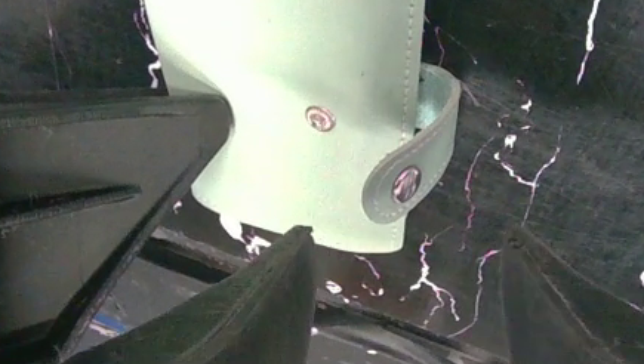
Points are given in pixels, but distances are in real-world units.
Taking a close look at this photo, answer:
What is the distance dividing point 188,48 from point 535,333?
0.408 ft

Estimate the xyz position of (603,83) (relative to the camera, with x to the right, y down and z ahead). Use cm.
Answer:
(7.2, -2.5, 15.6)

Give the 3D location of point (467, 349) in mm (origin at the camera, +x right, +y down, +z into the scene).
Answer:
(60, 69, 259)

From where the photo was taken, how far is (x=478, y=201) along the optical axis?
199 millimetres

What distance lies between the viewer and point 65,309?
0.172 meters

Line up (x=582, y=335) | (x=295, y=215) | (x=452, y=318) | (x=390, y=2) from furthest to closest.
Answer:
(x=452, y=318) > (x=295, y=215) > (x=390, y=2) > (x=582, y=335)

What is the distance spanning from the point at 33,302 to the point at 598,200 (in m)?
0.152

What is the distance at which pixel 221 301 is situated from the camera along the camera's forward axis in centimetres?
10.1

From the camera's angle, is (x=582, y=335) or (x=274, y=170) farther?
(x=274, y=170)

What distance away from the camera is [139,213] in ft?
0.591

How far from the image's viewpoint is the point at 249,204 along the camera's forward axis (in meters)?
0.219

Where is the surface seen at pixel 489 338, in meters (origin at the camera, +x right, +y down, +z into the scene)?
(0.065, 0.060, 0.243)

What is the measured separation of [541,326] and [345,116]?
94 mm

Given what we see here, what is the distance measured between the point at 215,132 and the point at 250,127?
0.011 meters

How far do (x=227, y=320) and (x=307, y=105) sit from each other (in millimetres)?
97

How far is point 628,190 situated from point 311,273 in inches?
3.86

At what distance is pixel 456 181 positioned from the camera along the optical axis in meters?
0.197

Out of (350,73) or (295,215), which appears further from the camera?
(295,215)

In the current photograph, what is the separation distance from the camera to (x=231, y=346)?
0.084m

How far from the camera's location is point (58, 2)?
21.1 cm

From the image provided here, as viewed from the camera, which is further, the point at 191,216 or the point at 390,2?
the point at 191,216

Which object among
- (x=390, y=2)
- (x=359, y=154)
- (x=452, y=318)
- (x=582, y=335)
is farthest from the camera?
(x=452, y=318)

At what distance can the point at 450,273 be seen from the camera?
0.745ft
